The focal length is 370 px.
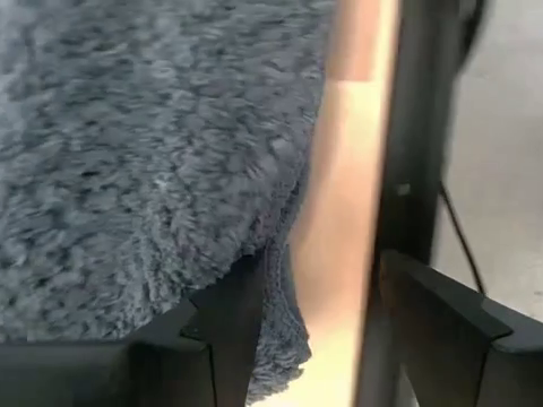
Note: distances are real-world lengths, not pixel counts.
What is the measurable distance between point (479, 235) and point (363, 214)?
2.731 ft

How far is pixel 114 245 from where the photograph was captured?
0.353 feet

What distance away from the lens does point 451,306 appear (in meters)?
0.068

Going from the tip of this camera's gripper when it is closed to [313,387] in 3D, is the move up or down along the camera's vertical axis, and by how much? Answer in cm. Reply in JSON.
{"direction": "down", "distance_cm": 4.4}

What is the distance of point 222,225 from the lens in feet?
0.338

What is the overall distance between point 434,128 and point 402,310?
2.39 inches

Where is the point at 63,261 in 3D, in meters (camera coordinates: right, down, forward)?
(-0.059, 0.017, 0.107)

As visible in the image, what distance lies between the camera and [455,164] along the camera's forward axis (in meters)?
0.819

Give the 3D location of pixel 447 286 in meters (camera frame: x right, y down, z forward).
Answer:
(0.039, 0.018, 0.078)

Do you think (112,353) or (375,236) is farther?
(375,236)

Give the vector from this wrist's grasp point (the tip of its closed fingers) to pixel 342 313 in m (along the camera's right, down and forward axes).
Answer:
(0.008, 0.017, 0.014)

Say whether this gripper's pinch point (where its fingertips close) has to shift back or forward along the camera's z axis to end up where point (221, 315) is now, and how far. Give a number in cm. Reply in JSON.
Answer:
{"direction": "back", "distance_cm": 4.1}

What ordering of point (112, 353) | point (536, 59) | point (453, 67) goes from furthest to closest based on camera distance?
point (536, 59) > point (453, 67) > point (112, 353)

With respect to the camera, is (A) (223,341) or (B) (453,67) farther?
(B) (453,67)

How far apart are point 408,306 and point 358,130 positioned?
59 mm

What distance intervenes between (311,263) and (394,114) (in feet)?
0.184

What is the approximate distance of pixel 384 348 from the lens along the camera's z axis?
119mm

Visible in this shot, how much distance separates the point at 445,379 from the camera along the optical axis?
0.070 m

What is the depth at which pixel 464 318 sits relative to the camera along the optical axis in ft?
0.209

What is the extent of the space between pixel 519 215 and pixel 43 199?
37.16 inches

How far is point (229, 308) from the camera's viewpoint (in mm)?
71

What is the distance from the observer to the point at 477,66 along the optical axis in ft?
2.634

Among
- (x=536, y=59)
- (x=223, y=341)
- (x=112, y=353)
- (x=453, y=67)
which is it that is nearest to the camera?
(x=112, y=353)

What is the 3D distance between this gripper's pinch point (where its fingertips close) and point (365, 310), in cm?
2.6

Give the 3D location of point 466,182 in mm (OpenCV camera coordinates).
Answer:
(451, -48, 818)
